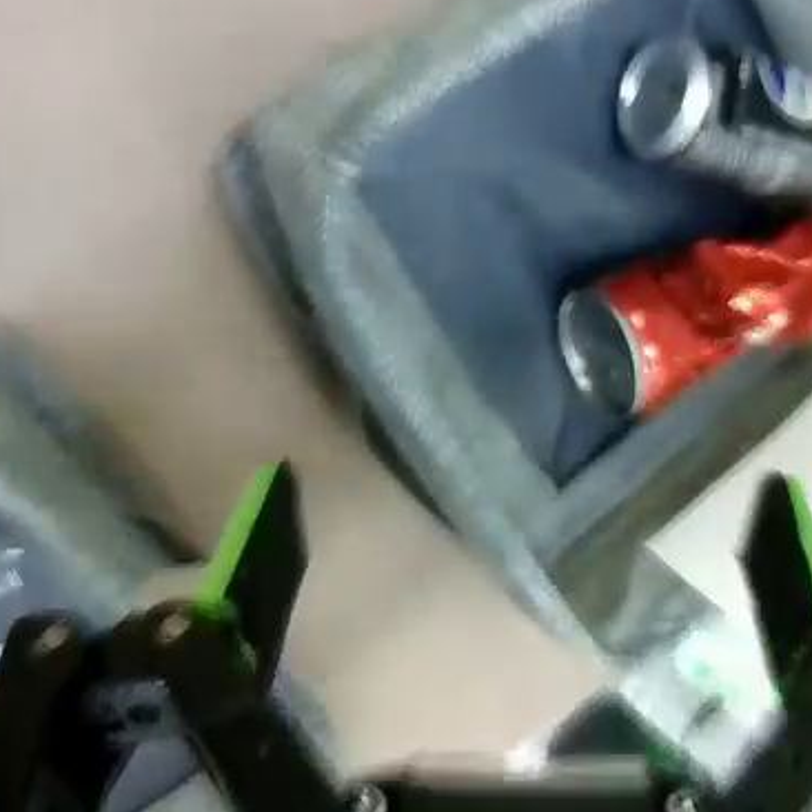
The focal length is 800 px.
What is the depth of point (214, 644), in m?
0.093
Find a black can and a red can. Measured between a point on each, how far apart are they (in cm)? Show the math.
Black can: at (746, 118), depth: about 29.4 cm
Red can: at (668, 318), depth: about 28.3 cm
Difference in the image plane: about 8.4 cm
Depth difference = 29.4 - 28.3 = 1.1 cm
Straight-line distance = sqrt(difference in the image plane^2 + depth difference^2) = sqrt(8.4^2 + 1.1^2) = 8.5 cm
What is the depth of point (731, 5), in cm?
33.9
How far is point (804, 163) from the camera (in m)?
0.307
